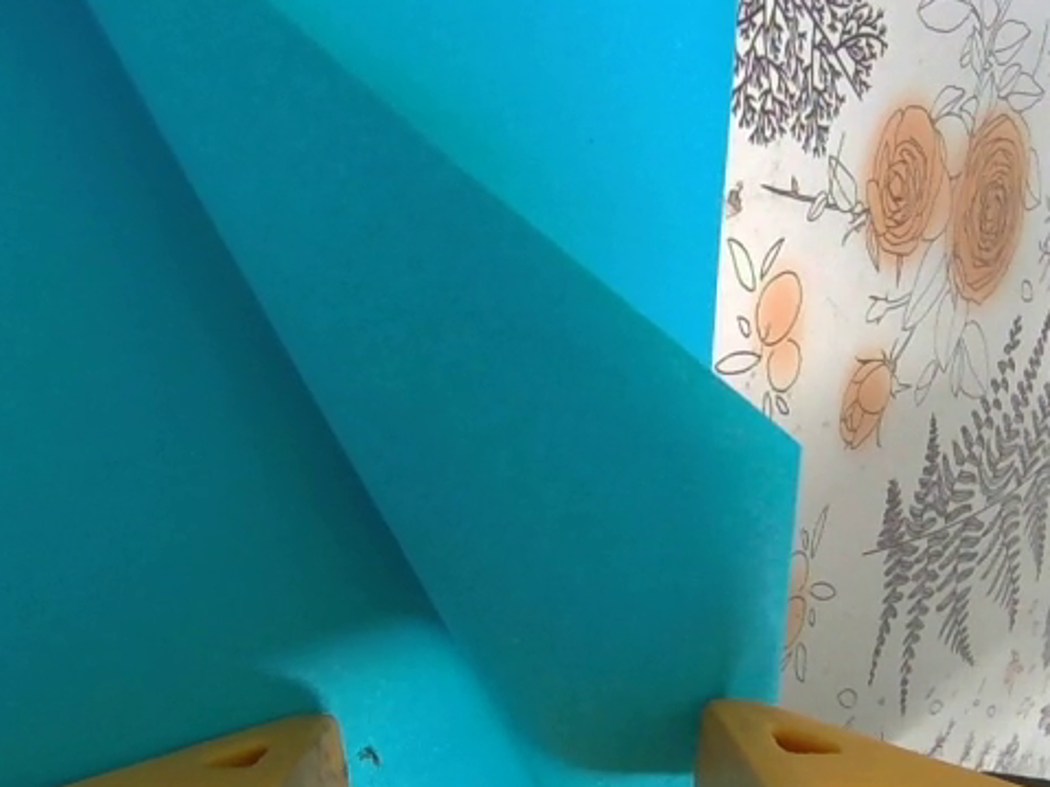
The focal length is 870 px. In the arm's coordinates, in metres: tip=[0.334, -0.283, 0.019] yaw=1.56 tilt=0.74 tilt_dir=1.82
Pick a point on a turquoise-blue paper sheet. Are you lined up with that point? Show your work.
Turquoise-blue paper sheet: at (266, 240)
Spot straight below the gripper: (445, 699)
Error right in the picture ≈ -0.020 m
Error up in the picture ≈ 0.055 m
Picture right, in the arm's axes = (cos(yaw), sin(yaw)) = (cos(1.56), sin(1.56)) = (0.011, 1.000)
Picture up, in the arm's axes = (-sin(yaw), cos(yaw)) = (-1.000, 0.011)
Move = error right * picture right + error up * picture up = -0.020 * (0.011, 1.000) + 0.055 * (-1.000, 0.011) = (-0.055, -0.019) m
New position = tip + move = (0.334, -0.283) + (-0.055, -0.019) = (0.279, -0.302) m
Length of the move = sqrt((-0.055)^2 + (-0.019)^2) = 0.058 m
Lined up (within 0.02 m)? 0.058 >= 0.02, so no
